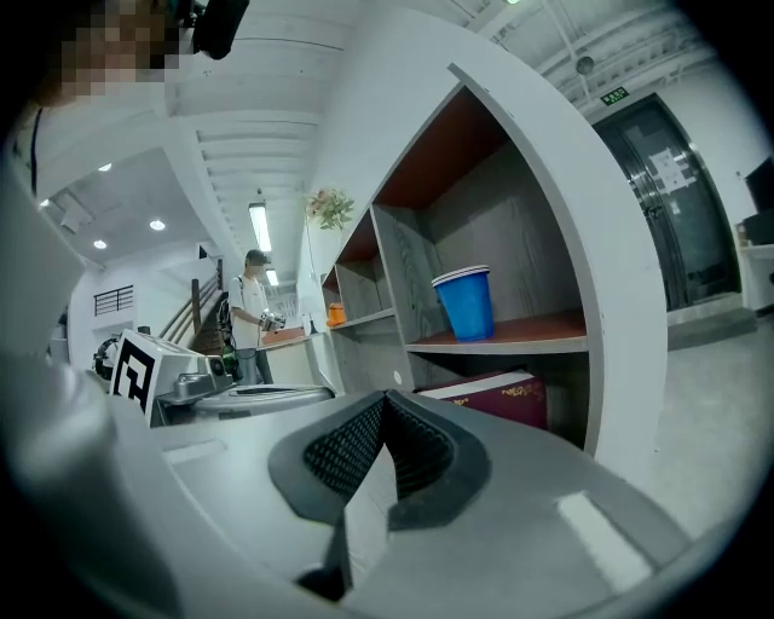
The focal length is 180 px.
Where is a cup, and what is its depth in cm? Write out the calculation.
Pixel: (466, 302)
Edges: (443, 306), (490, 302)
Apparent size = sqrt((490 - 443)^2 + (306 - 302)^2) = 47 px
True size: about 5.8 cm
Depth = focal length * true size / apparent size = 180 * 5.8 / 47 = 22.2 cm
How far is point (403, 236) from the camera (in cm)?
35.2
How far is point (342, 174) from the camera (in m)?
0.788
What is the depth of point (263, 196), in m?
1.903
